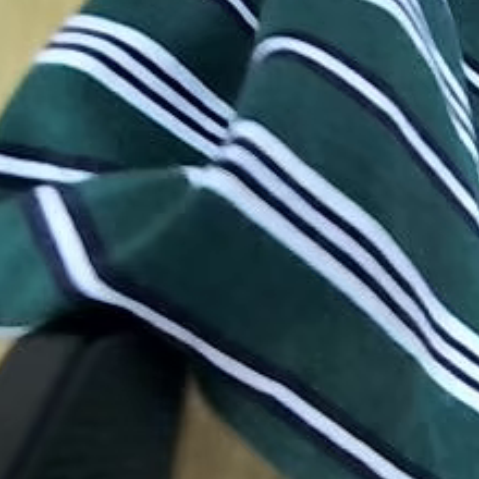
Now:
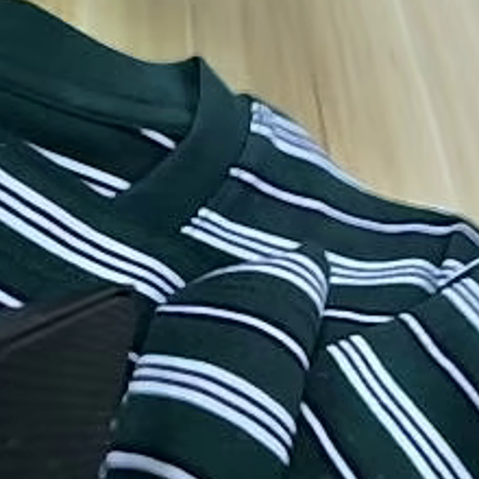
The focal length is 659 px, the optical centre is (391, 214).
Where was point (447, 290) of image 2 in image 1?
moved
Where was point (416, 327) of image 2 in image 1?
moved
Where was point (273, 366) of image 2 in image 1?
moved
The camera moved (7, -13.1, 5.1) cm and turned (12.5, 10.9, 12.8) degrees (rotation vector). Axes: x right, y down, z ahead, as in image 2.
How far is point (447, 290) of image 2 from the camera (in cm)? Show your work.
Same point in image 1: it moved, so can't triangulate
Estimated depth ≈ 21.9 cm
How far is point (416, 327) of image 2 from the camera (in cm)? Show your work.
Same point in image 1: it moved, so can't triangulate
Estimated depth ≈ 20.3 cm
